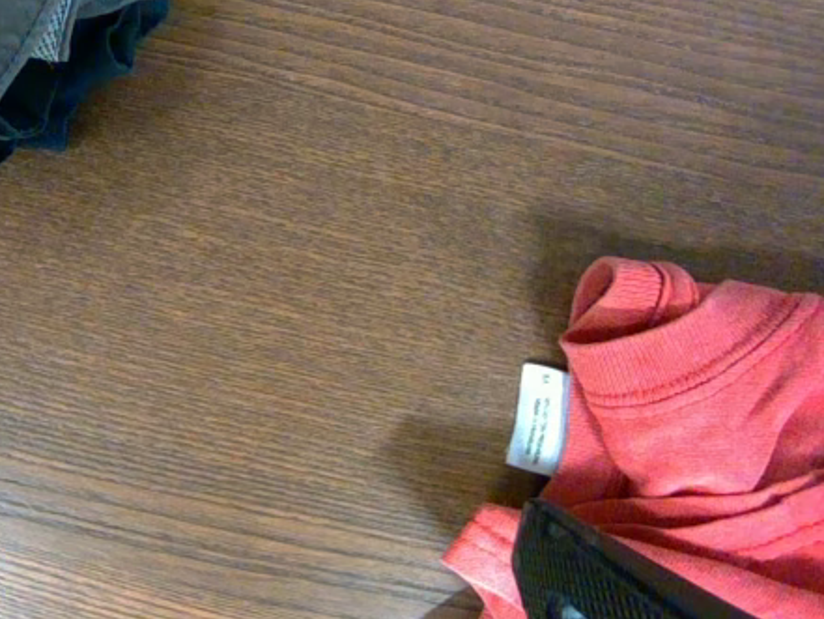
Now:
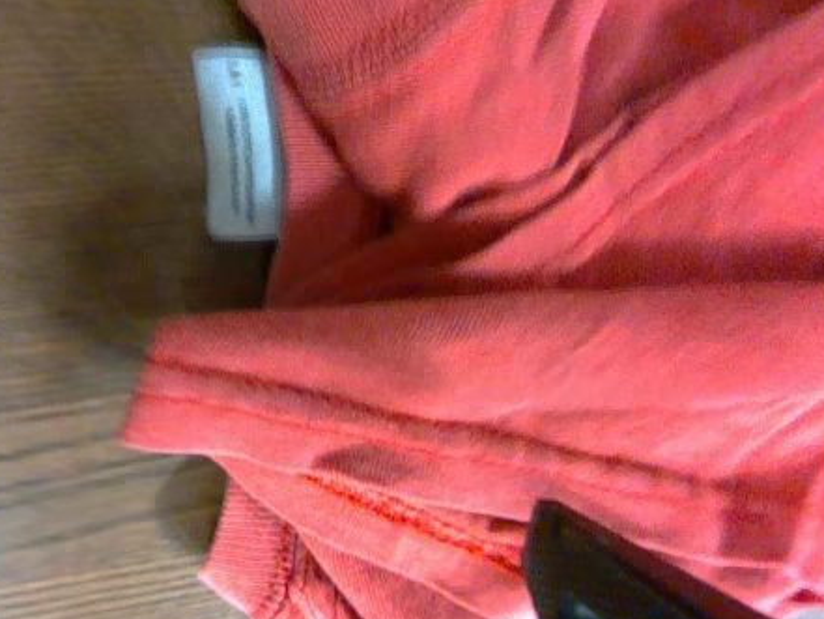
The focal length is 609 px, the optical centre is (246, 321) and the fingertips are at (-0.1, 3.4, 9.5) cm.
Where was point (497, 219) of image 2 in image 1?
[704, 511]
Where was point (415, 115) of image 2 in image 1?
[659, 436]
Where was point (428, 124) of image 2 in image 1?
[667, 443]
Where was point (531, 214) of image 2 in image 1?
[731, 515]
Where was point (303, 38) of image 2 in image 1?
[596, 377]
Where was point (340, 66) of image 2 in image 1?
[617, 398]
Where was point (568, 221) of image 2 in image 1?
[759, 528]
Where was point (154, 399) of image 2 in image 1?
[470, 543]
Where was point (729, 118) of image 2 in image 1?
out of view
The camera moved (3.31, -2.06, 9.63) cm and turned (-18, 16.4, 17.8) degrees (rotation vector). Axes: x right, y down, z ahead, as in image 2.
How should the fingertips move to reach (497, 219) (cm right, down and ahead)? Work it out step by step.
In image 1: (704, 511)
Lens distortion: small, but the parallax is too slight for a reliable depth
Depth ~ 11.9 cm
Right of the camera = (x - centre x) * depth / focal length = (497 - 246) * 11.9 / 609 = 4.9 cm
Down from the camera = (y - centre y) * depth / focal length = (219 - 321) * 11.9 / 609 = -2.0 cm
Offset = (right, down, depth) - fingertips = (4.9, -2.0, 11.9) - (-0.1, 3.4, 9.5) = (5.0, -5.4, 2.4) cm
Between the fingers? no
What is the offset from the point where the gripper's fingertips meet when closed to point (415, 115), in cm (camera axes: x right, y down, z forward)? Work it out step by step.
In image 1: (659, 436)
Lens distortion: small
Without the rotation = (659, 436) rotated by (18, -16.4, -17.8) degrees = (432, 150)
Parallax in y = 150 - 115 = 35 px
Pixels from centre = 150 - 321 = -171 px
Depth = (focal length * move down - pixels from centre * move ahead) / parallax = (609 * (-2.06) - (-171) * 9.63) / 35 = (-1254.54 - (-1646.73)) / 35 = 392.19 / 35 = 11.2 cm
Right of the camera = (x - centre x) * depth / focal length = (415 - 246) * 11.2 / 609 = 3.1 cm
Down from the camera = (y - centre y) * depth / focal length = (115 - 321) * 11.2 / 609 = -3.8 cm
Offset = (right, down, depth) - fingertips = (3.1, -3.8, 11.2) - (-0.1, 3.4, 9.5) = (3.2, -7.2, 1.7) cm
Between the fingers? no
